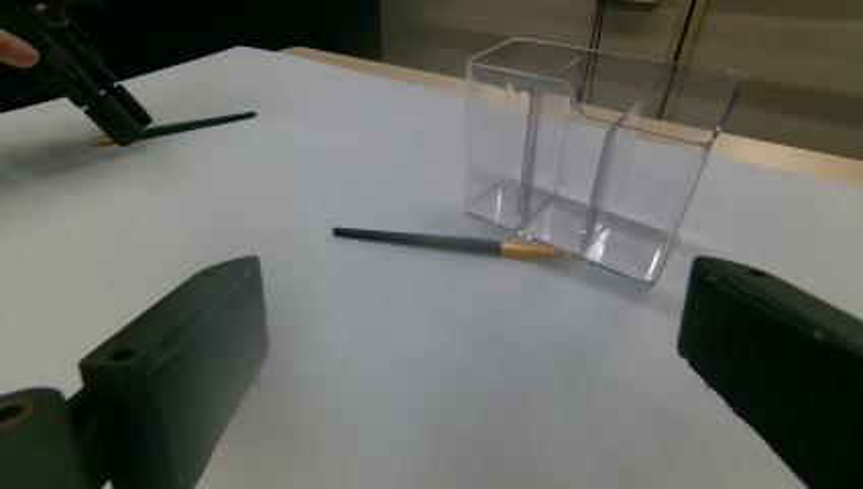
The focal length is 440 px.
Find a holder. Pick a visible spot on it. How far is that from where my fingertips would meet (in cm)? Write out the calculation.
Where the fingertips would meet: pixel (465, 269), depth ~ 11.2 cm
Holder: pixel (595, 123), depth ~ 21.0 cm
Ahead = object depth - fingertip depth = 21.0 - 11.2 = 9.8 cm
Right of the fingertips ~ 7.0 cm
Down from the fingertips ~ -6.4 cm
Total distance = sqrt(ahead**2 + right**2 + down**2) = sqrt(9.8**2 + 7.0**2 + (-6.4)**2) = 13.6 cm
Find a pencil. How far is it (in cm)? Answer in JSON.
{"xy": [511, 249], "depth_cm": 26.3}
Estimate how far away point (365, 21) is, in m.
1.358
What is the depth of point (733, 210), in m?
0.296
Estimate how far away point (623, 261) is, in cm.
24.3
